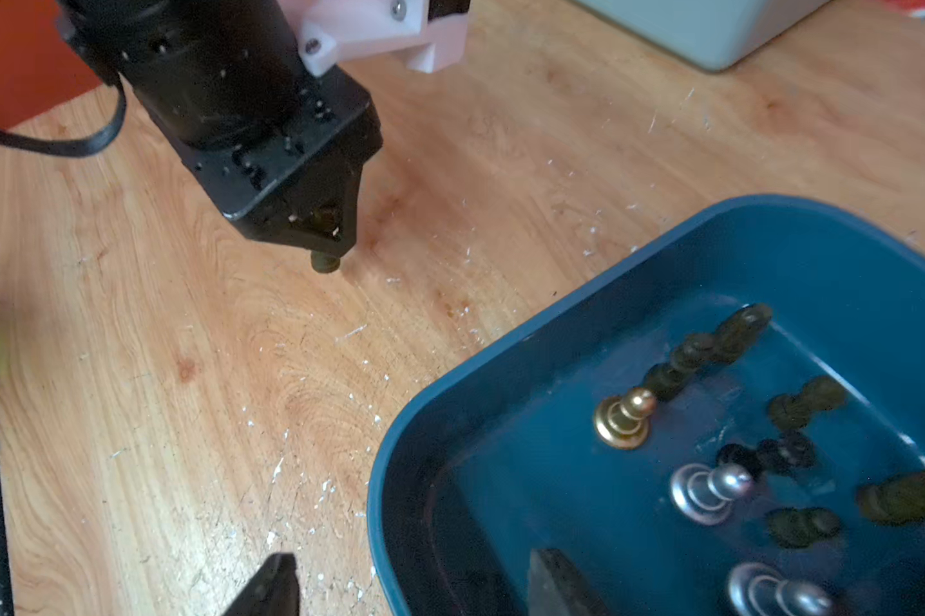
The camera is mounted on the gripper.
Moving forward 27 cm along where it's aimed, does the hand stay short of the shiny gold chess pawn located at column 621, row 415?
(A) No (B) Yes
(A) No

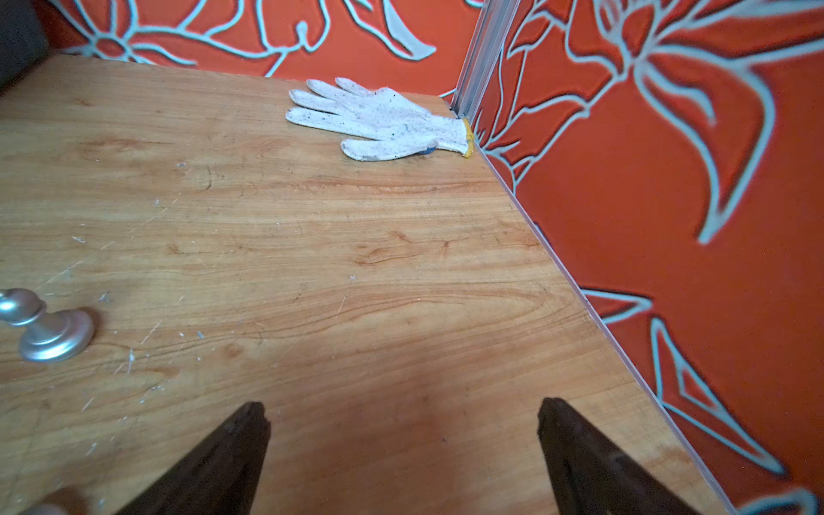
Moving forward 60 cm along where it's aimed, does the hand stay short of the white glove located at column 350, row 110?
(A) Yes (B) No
(B) No

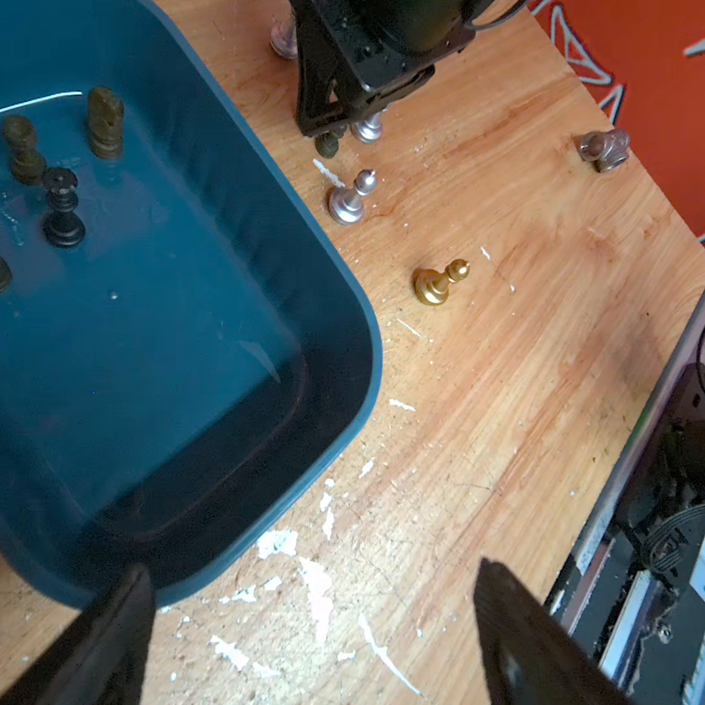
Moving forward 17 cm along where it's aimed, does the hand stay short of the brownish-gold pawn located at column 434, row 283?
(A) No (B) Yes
(B) Yes

